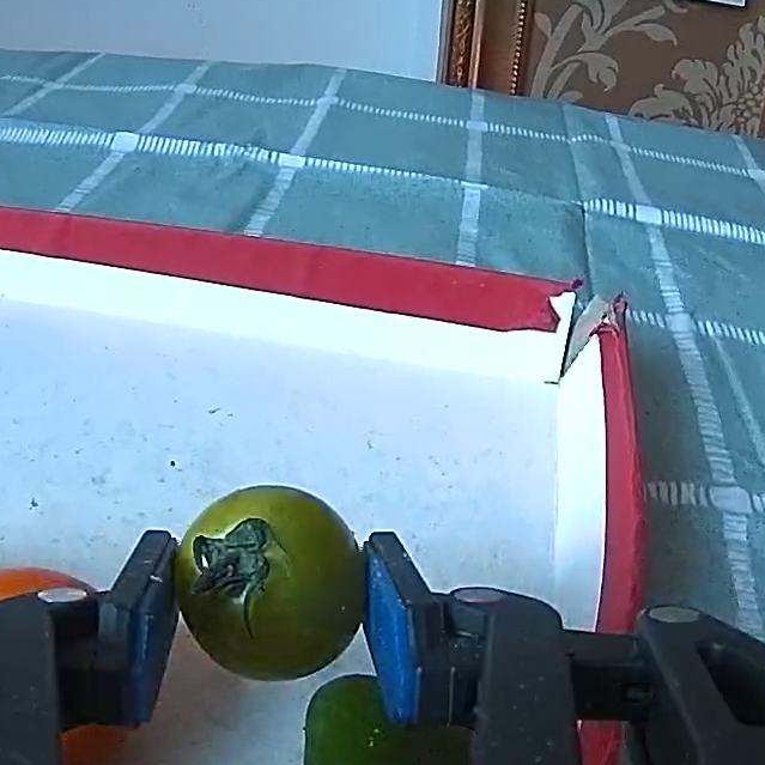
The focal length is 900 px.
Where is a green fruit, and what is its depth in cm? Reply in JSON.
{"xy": [267, 565], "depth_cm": 12.6}
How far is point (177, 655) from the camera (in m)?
0.196
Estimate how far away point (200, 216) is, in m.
0.394
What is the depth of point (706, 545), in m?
0.227
